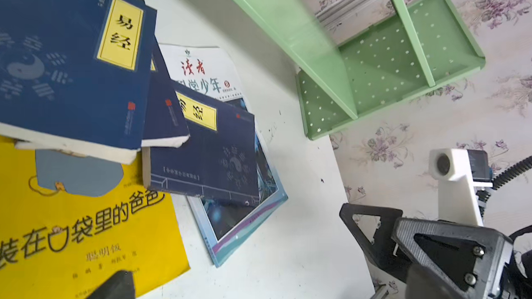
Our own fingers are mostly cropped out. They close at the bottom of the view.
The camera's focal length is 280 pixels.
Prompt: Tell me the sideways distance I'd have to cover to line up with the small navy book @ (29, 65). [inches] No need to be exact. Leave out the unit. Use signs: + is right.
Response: -7

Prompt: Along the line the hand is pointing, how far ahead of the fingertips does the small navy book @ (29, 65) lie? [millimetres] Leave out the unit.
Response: 138

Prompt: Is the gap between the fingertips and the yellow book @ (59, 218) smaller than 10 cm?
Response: No.

